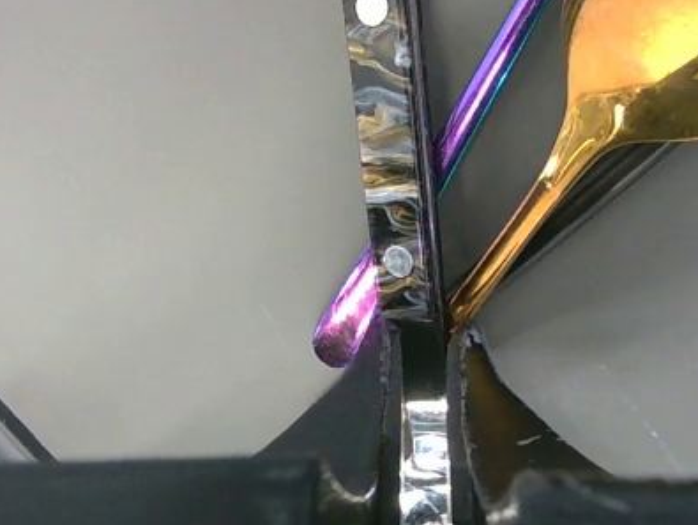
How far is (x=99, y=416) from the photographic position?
0.673 ft

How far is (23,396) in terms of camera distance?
21.4 centimetres

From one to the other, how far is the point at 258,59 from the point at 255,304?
0.06 meters

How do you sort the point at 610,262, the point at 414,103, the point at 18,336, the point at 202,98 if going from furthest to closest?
the point at 18,336 → the point at 202,98 → the point at 610,262 → the point at 414,103

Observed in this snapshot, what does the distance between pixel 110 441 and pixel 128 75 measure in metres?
0.11

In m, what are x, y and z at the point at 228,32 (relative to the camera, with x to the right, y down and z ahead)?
(-0.024, -0.046, 0.142)

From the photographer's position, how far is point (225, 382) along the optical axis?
0.18m

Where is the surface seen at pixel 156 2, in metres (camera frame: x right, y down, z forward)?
(-0.039, -0.053, 0.145)

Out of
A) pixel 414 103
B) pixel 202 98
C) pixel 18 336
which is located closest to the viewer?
pixel 414 103

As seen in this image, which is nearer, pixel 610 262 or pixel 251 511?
pixel 251 511

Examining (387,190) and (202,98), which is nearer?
(387,190)

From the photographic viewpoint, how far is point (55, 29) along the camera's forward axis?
0.16 meters

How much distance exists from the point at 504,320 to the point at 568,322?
0.01 metres

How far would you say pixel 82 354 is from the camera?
0.20 meters

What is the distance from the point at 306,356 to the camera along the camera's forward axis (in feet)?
0.55

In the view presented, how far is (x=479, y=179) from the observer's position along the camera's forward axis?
0.436ft

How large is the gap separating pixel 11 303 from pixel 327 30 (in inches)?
4.85

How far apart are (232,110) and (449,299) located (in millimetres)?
61

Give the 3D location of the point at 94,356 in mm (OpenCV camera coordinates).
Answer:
(-69, 25, 196)

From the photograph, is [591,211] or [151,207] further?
[151,207]

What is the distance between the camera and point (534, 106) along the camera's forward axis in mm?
124

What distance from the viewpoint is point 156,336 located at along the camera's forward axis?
0.604 feet
